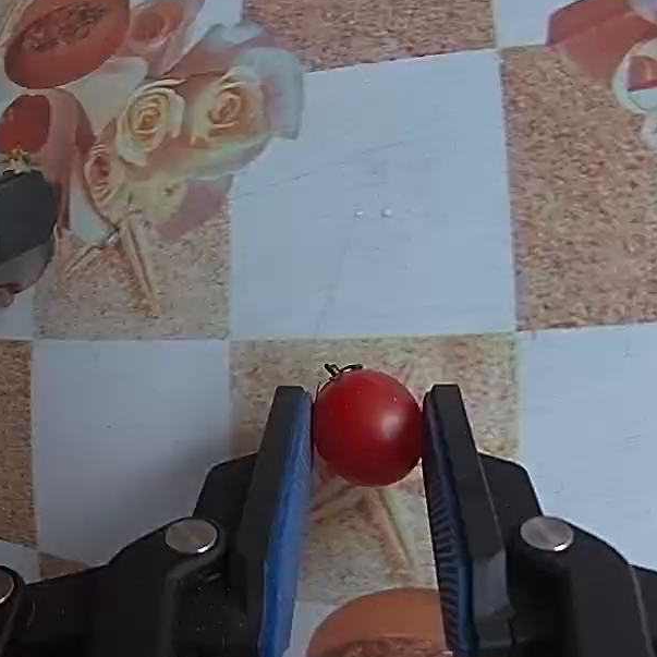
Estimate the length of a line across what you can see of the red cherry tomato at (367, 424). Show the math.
Physical span ~ 2.1 cm
Opposite edges: (367, 369), (367, 485)
Span in the image = 485 - 369 = 116 px
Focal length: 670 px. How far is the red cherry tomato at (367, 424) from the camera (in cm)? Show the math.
Distance = focal length * physical span / span in the image = 670 * 2.1 / 116 = 12.1 cm
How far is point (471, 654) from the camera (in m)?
0.07
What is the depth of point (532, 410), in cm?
13.3
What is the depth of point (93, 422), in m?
0.16
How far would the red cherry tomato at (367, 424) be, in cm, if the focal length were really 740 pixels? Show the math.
Distance = focal length * physical span / span in the image = 740 * 2.1 / 116 = 13.4 cm
